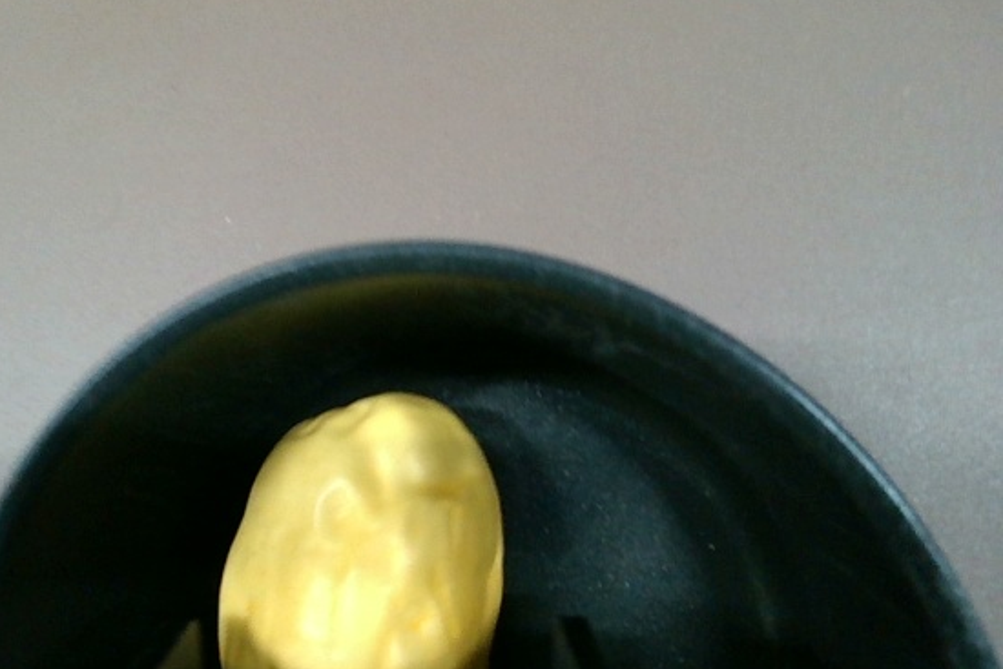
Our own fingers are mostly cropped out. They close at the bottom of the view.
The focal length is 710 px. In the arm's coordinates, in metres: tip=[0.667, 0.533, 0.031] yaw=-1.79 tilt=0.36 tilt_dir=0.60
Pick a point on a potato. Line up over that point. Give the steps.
Potato: pixel (360, 584)
Going straight down, the gripper lands at: (377, 642)
Gap right in the image ≈ 0.003 m
Gap up in the image ≈ 0.016 m
Image right, in the arm's axes = (cos(yaw), sin(yaw)) = (cos(-1.79), sin(-1.79)) = (-0.217, -0.976)
Image up, in the arm's axes = (-sin(yaw), cos(yaw)) = (0.976, -0.217)
Move = gap right × image right + gap up × image up = 0.003 × (-0.217, -0.976) + 0.016 × (0.976, -0.217) = (0.015, -0.006) m
New position = tip + move = (0.667, 0.533) + (0.015, -0.006) = (0.682, 0.527) m
Length of the move = √(0.015² + (-0.006)²) = 0.016 m
Lined up to begin with (within 0.02 m)? 0.016 < 0.02, so yes
